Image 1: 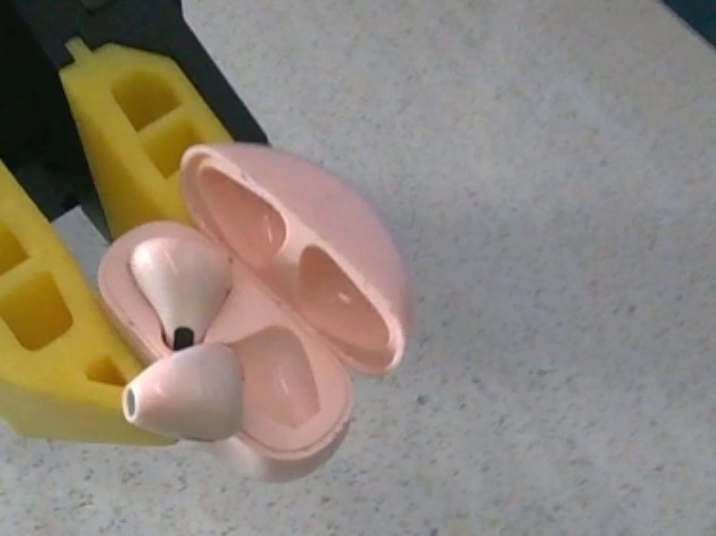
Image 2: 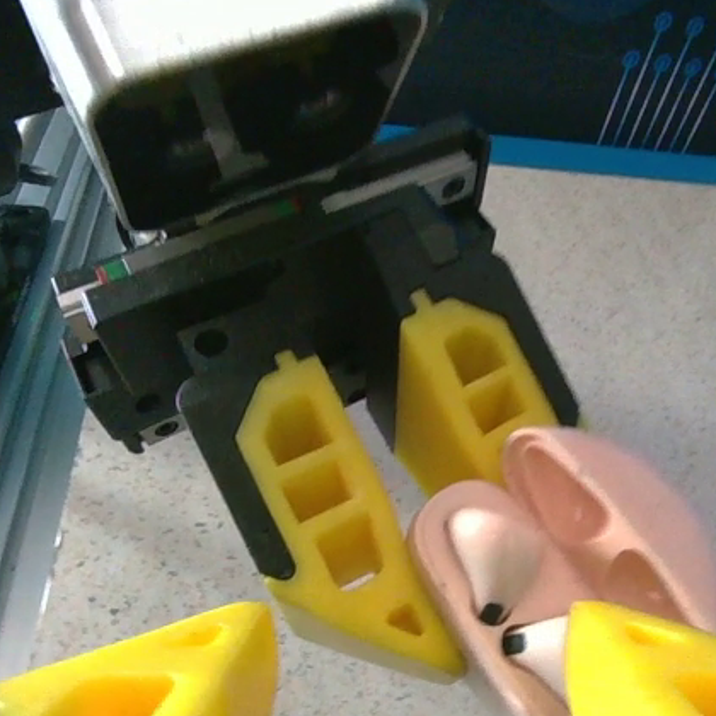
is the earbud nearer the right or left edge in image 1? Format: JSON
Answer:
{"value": "left"}
